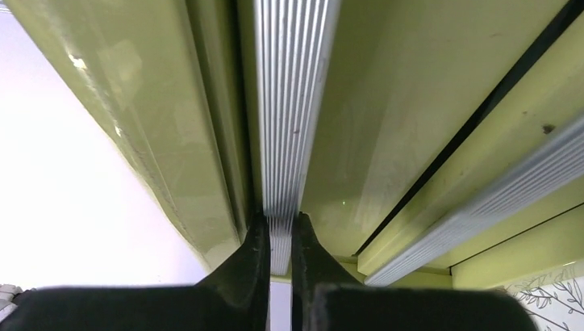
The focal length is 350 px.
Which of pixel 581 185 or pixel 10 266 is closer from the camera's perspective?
pixel 581 185

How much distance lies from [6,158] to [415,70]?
2.817ft

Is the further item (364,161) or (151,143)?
(364,161)

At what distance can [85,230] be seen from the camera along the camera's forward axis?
28.83 inches

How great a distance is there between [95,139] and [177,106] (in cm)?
75.7

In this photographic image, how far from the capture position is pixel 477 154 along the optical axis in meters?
0.11

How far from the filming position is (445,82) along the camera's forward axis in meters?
0.10

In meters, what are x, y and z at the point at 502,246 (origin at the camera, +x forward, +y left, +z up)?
(0.182, -0.110, -0.042)

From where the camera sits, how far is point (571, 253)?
0.496 ft

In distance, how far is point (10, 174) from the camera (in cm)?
69.6

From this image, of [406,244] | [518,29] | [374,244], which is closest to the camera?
[518,29]

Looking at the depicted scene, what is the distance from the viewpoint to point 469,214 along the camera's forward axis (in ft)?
0.42

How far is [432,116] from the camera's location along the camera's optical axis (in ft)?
0.36

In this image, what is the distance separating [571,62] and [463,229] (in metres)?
0.07

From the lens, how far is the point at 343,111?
0.11 metres

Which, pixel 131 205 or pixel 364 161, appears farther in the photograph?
pixel 131 205

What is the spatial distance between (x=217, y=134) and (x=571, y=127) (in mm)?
95

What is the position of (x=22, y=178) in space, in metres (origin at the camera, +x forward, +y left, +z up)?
(0.701, 0.555, -0.026)

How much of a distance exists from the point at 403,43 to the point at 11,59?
86.7 cm

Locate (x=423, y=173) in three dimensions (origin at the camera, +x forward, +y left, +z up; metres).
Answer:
(0.135, -0.050, -0.003)

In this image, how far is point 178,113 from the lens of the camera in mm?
89

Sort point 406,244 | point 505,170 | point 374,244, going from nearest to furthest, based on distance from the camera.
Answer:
1. point 505,170
2. point 406,244
3. point 374,244
